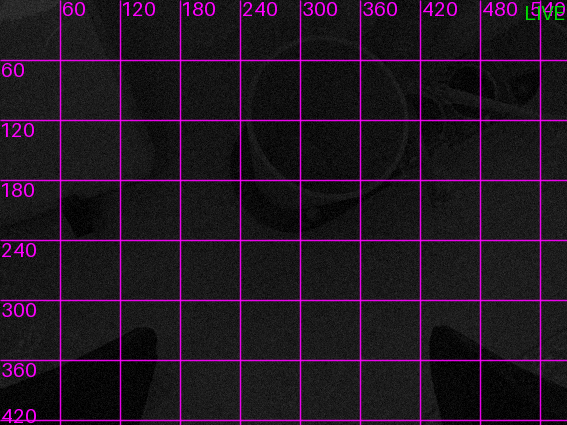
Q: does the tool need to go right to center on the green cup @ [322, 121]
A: yes
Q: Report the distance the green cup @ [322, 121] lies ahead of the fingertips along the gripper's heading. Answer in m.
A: 0.212 meters
